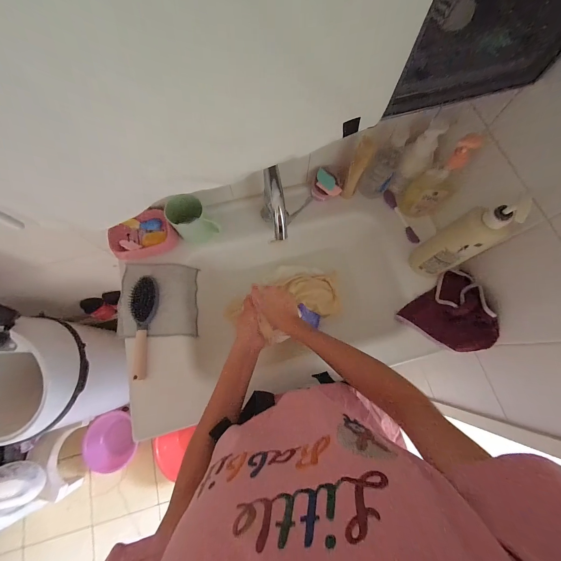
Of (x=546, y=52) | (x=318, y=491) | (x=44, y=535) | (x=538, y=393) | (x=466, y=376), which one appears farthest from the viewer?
(x=44, y=535)

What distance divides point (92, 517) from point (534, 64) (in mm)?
2009

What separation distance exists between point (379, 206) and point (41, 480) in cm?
162.1

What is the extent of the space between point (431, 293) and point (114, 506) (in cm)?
161.7

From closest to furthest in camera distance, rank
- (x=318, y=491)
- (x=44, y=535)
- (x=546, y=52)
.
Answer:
(x=318, y=491)
(x=546, y=52)
(x=44, y=535)

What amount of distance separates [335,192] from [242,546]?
64.0cm

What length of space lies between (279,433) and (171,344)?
0.378 metres

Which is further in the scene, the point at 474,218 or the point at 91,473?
the point at 91,473

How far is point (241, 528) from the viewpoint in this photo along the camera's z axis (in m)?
0.191

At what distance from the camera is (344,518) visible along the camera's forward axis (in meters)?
0.188

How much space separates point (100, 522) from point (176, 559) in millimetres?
1523

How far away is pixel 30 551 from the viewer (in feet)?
3.639

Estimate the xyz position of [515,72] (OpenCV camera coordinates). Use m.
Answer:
(0.333, -0.295, 0.357)

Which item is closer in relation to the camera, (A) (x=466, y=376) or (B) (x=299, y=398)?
(B) (x=299, y=398)

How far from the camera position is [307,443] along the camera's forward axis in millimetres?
275

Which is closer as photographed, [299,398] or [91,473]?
[299,398]

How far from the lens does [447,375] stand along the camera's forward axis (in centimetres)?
71.9

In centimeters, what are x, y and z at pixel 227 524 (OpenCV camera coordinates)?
(-4.2, 19.2, 19.9)

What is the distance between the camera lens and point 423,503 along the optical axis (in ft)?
0.628

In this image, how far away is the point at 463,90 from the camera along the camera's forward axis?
37.1 centimetres

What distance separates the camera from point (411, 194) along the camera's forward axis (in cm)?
61.9

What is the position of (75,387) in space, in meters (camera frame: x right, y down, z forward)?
(-0.665, 0.346, 0.817)

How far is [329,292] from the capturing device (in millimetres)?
685
